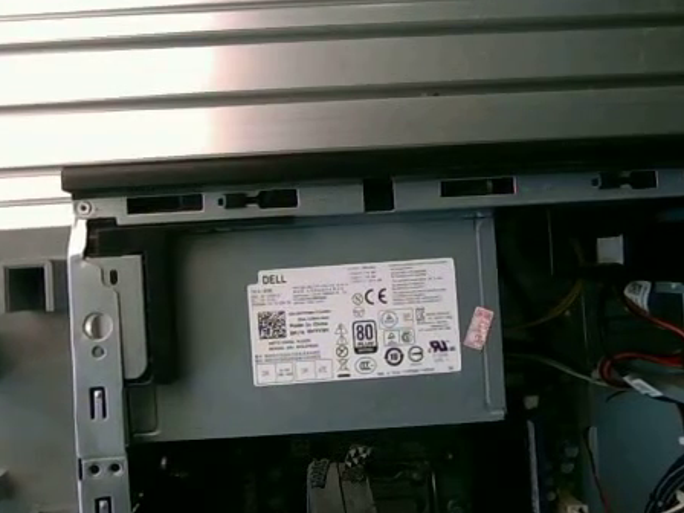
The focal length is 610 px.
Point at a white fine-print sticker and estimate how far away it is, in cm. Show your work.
Pixel: (382, 319)
Edge pixels: (251, 329), (457, 314)
Size in pixels = sqrt((457 - 251)**2 + (329 - 314)**2) = 207 px
Actual size ~ 7.6 cm
Distance from the camera = focal length * actual size / size in pixels = 610 * 7.6 / 207 = 22.4 cm
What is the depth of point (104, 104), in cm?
38.4
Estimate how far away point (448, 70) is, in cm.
38.8
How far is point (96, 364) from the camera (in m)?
0.209
